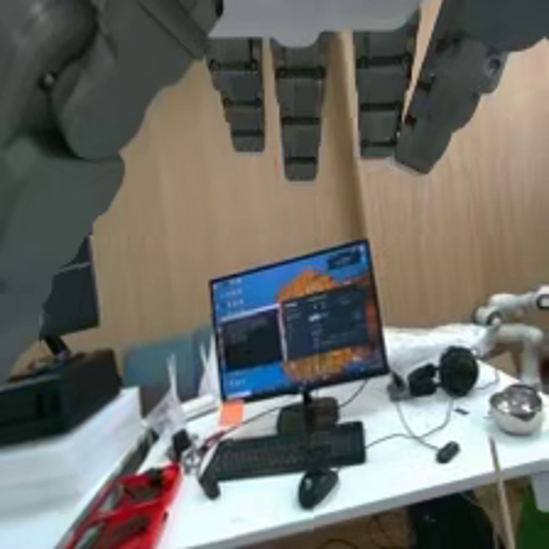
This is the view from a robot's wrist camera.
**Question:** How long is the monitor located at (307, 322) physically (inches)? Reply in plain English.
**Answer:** About 21.2 inches, I think.

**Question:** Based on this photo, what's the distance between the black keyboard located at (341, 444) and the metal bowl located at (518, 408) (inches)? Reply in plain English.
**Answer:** Straight line: 16.8 inches.

